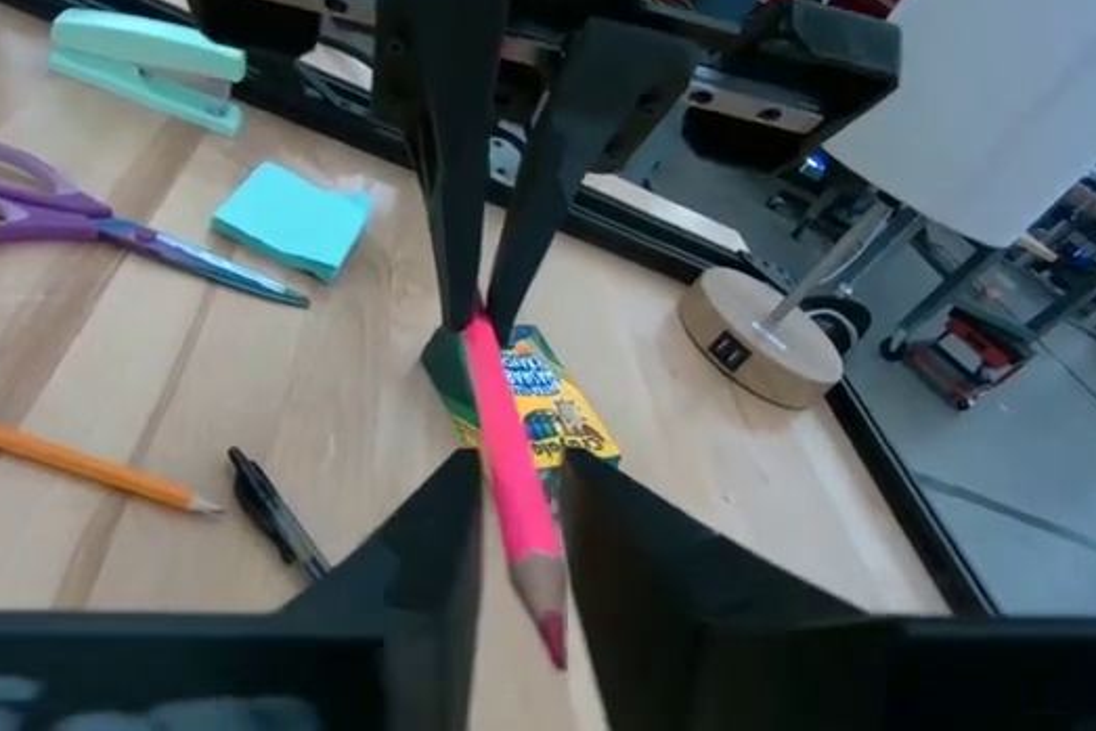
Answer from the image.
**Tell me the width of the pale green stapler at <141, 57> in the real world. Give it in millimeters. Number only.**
53

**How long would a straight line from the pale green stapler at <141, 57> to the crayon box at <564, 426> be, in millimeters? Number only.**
352

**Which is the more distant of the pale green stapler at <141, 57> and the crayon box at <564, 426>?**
pale green stapler

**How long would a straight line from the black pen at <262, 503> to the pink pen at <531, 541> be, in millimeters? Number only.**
199

